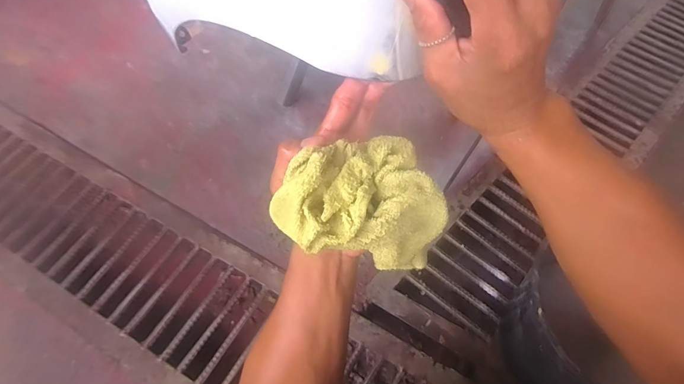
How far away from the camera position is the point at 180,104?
114.3cm

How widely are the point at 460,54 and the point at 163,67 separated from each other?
125.1 centimetres

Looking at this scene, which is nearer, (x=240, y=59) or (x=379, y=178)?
(x=379, y=178)

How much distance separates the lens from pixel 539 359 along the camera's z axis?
575 millimetres

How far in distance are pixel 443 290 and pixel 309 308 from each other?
76.0 cm

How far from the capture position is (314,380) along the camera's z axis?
0.34 metres

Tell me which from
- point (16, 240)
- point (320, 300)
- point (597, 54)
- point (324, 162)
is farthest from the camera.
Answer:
point (597, 54)

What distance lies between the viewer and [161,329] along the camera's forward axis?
0.85 meters

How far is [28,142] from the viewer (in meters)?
1.11

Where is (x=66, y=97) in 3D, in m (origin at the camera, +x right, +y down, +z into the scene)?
(-0.807, -0.278, 1.181)

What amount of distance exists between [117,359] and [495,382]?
31.11 inches

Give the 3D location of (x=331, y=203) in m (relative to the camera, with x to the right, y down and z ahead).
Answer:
(-0.006, 0.008, 0.251)

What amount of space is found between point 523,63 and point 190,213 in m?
0.90

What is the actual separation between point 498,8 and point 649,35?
5.204ft

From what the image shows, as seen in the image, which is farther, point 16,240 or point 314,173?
point 16,240

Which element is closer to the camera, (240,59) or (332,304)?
(332,304)

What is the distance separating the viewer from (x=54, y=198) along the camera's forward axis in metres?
1.04

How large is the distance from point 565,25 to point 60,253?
5.861 ft

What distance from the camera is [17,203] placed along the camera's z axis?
3.446 ft

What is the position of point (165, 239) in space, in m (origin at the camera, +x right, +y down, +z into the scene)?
(-0.427, 0.117, 0.952)

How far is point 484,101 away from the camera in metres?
0.24

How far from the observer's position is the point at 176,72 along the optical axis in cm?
123.9

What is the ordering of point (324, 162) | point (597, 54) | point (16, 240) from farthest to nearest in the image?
point (597, 54), point (16, 240), point (324, 162)
